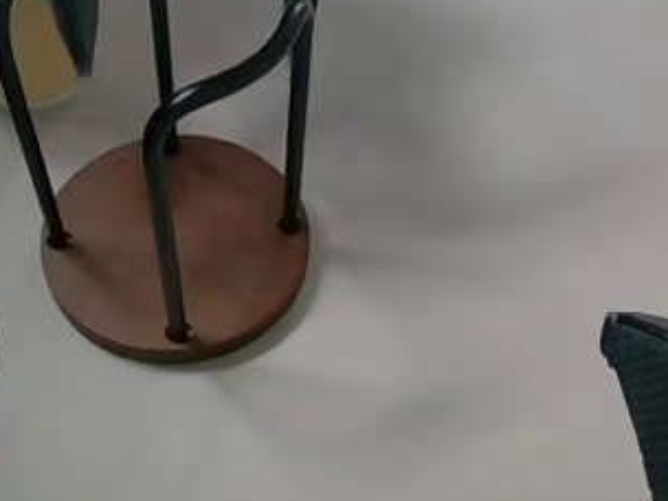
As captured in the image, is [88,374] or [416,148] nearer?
[88,374]

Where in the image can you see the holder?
(174, 253)

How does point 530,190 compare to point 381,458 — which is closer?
point 381,458

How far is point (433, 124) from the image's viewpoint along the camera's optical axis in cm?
39.0

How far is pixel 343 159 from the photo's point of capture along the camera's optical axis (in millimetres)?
375

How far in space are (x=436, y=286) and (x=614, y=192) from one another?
91 millimetres

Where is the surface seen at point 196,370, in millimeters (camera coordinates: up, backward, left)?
(-44, -311, 49)

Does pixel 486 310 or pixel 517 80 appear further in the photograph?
pixel 517 80

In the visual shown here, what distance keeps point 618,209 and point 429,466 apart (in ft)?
0.46

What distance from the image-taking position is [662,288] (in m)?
0.35

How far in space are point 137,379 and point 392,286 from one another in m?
0.10

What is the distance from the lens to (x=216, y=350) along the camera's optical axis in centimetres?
31.2

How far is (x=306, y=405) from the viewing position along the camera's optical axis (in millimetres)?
308

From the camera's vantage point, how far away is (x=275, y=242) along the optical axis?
0.34 meters

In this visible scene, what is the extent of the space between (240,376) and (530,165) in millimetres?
157

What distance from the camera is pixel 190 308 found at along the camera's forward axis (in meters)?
0.32

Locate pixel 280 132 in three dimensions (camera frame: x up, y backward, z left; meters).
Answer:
(0.051, -0.381, 0.023)

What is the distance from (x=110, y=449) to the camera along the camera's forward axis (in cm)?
29.1
